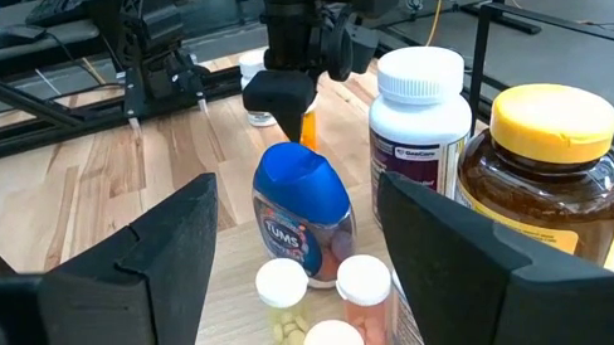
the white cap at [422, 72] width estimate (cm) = 5
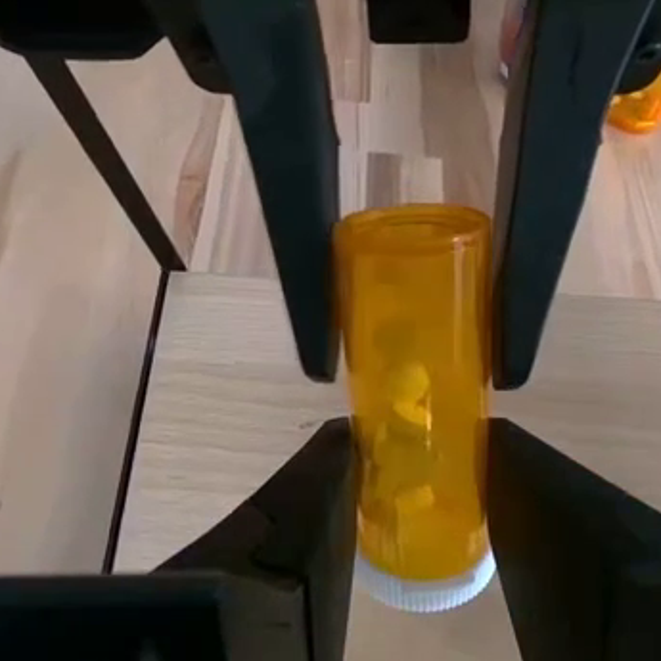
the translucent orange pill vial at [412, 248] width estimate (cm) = 2
